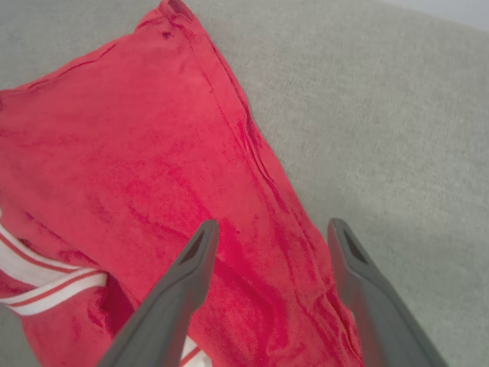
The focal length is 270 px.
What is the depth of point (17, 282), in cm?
18.0
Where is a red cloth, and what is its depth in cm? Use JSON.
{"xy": [136, 148], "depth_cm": 21.7}
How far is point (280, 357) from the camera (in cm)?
16.2
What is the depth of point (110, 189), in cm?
20.3
